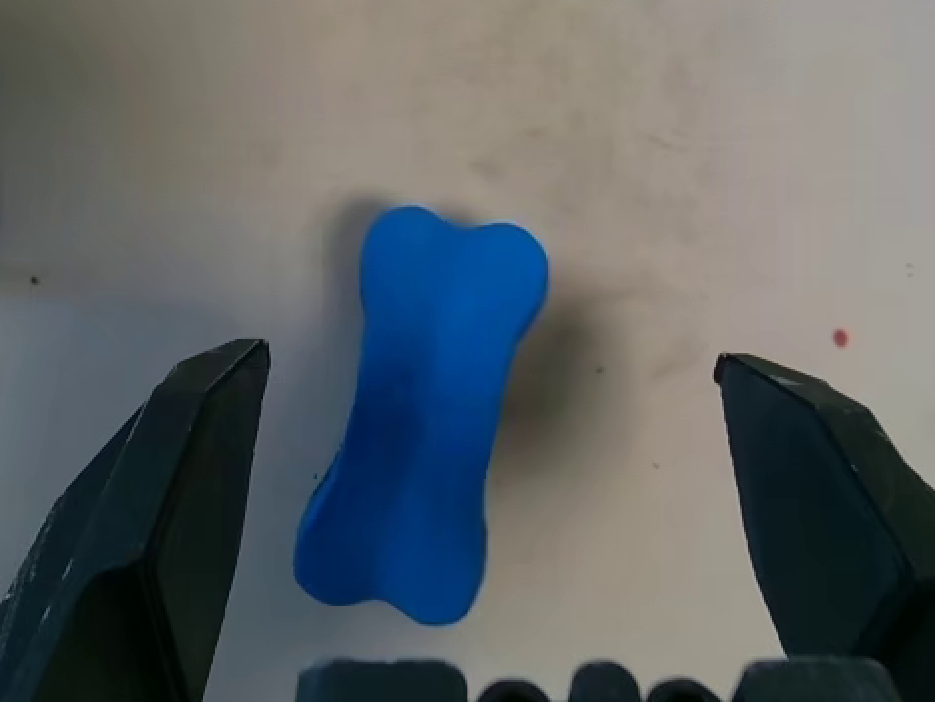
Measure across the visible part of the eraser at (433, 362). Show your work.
Physical span ~ 6.1 cm
Edge pixels: (380, 602), (464, 226)
Span in the image = sqrt((464 - 380)**2 + (602 - 226)**2) = 385 px
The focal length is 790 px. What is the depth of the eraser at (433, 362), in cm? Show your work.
Depth = focal length * physical span / span in the image = 790 * 6.1 / 385 = 12.5 cm
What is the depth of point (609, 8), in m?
0.145
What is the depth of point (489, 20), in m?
0.145
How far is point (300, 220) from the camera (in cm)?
14.5
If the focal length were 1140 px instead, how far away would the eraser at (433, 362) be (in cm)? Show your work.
Depth = focal length * physical span / span in the image = 1140 * 6.1 / 385 = 18.1 cm
